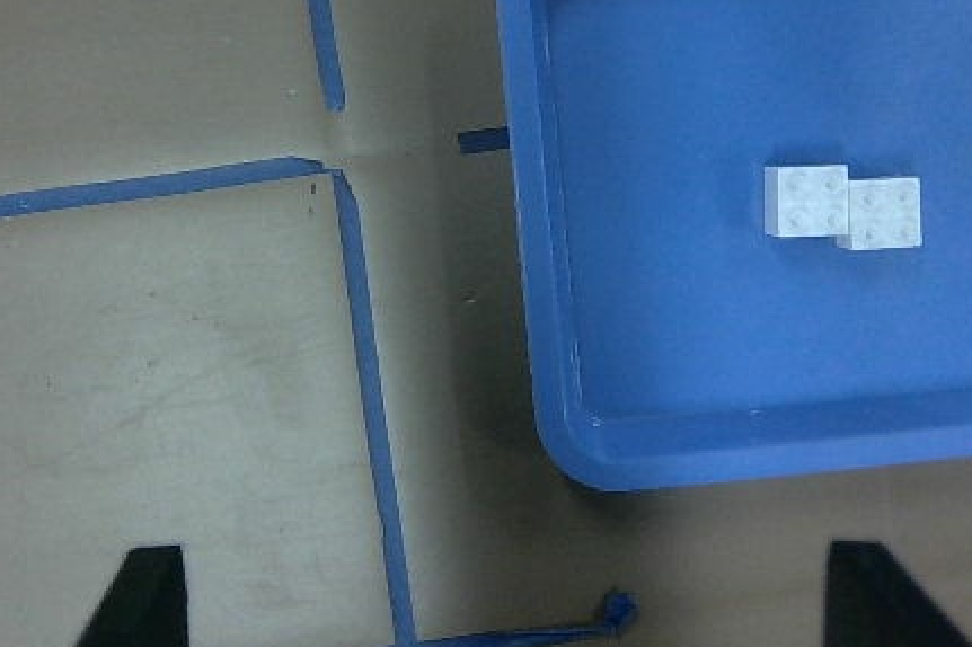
Measured against the claw, the block at pixel (808, 197) lies right.
Measured against the claw, the shallow blue plastic tray at pixel (932, 23) lies right.
In my own camera frame, to point at the shallow blue plastic tray at pixel (932, 23) I have to go up.
The vertical component of the block at pixel (808, 197)'s offset from the gripper axis, in the wrist image, is 1.4 cm up.
Ignoring sideways offset, the shallow blue plastic tray at pixel (932, 23) is ahead of the fingertips along the tool axis by 34.5 cm.
